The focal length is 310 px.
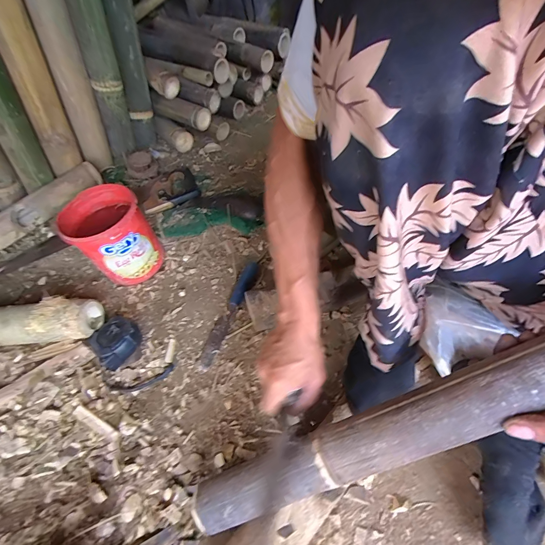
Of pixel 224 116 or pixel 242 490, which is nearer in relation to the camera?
pixel 242 490

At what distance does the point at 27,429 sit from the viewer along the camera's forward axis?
485 mm

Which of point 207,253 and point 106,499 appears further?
point 207,253

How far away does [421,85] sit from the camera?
140mm

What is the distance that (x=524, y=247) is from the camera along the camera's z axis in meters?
0.277

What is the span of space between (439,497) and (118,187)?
71.1 centimetres

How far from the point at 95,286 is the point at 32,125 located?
397 millimetres

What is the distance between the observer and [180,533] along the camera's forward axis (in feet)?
1.315

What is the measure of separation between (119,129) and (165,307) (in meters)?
0.549

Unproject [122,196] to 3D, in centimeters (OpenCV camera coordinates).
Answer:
(-29.2, -14.9, 60.0)

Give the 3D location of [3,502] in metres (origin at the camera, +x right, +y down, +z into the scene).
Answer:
(-0.382, 0.328, 0.437)

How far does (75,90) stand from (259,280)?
24.25 inches

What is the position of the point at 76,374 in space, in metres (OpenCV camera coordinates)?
(-0.341, 0.178, 0.534)

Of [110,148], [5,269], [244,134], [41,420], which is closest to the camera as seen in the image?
[41,420]

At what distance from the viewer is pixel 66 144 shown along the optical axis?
73.5cm

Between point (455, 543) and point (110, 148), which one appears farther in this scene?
point (110, 148)

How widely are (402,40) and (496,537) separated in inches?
19.21

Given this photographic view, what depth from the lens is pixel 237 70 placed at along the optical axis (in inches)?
40.24

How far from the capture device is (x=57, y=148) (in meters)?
0.735

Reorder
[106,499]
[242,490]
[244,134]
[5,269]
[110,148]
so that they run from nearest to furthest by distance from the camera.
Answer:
[242,490], [106,499], [5,269], [110,148], [244,134]

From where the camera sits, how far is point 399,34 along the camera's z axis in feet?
0.434

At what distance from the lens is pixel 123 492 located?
1.418 feet

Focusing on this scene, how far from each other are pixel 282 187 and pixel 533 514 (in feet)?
1.585
